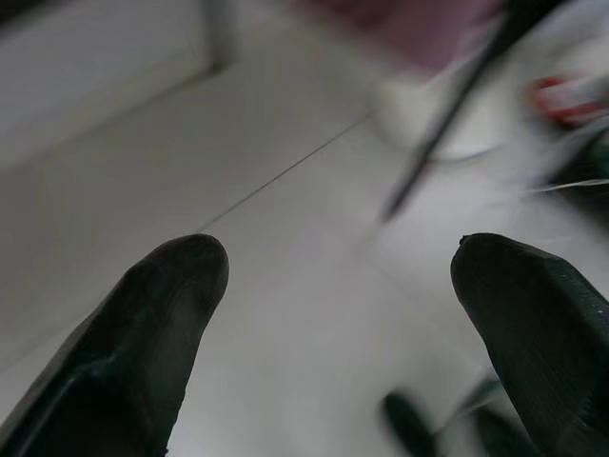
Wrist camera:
**The spot at column 148, row 283 — depth?**
Along the camera's viewing axis, the spot at column 148, row 283 is 6.9 centimetres out.

**So is the spot at column 498, row 153 further from the camera than 58 centimetres, would you say?**
yep

**How long would a straight line from the spot at column 527, row 270 to the spot at column 148, row 288 be?**
Taking depth into account, the spot at column 527, row 270 and the spot at column 148, row 288 are 7.0 centimetres apart.

**The spot at column 560, row 121 and the spot at column 148, row 288: which one is nearer to the camera?**
In the depth comparison of the spot at column 560, row 121 and the spot at column 148, row 288, the closer one is the spot at column 148, row 288.

**Tell me if the spot at column 194, row 17 is nearer to the camera than 40 centimetres.**
nope

